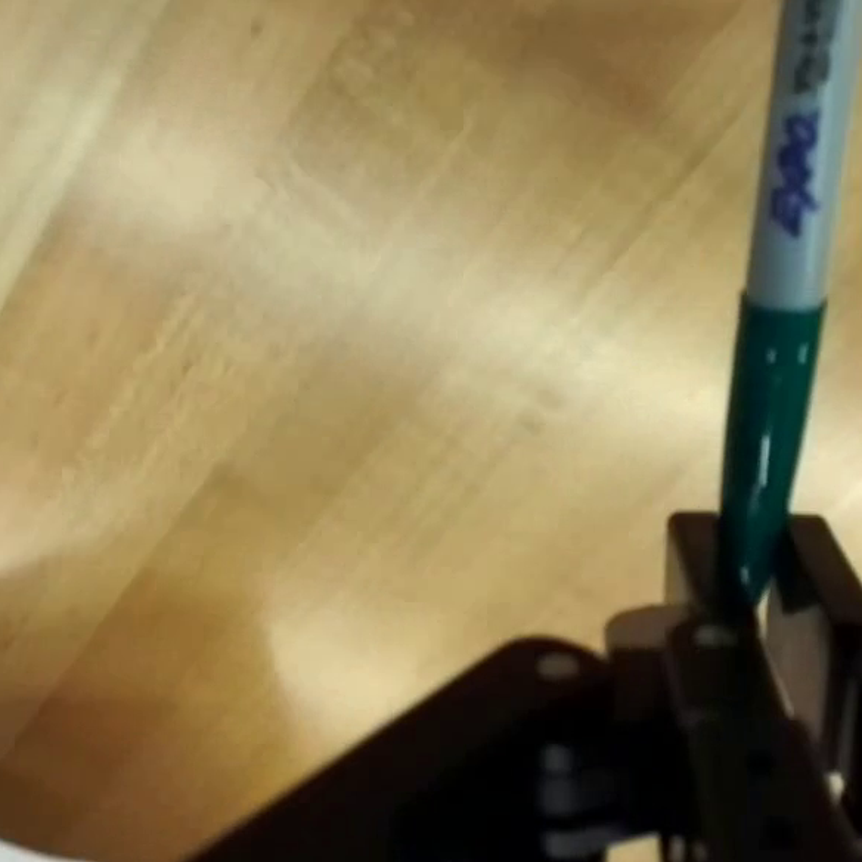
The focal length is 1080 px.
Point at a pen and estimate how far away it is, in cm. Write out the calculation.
Position in the image: (811, 189)
Opposite edges: (748, 267), (826, 278)
Size in pixels = sqrt((826 - 748)**2 + (278 - 267)**2) = 79 px
Actual size ~ 1.0 cm
Depth = focal length * actual size / size in pixels = 1080 * 1.0 / 79 = 13.7 cm
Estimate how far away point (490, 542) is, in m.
0.253
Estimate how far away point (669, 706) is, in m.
0.115
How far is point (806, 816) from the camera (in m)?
0.090
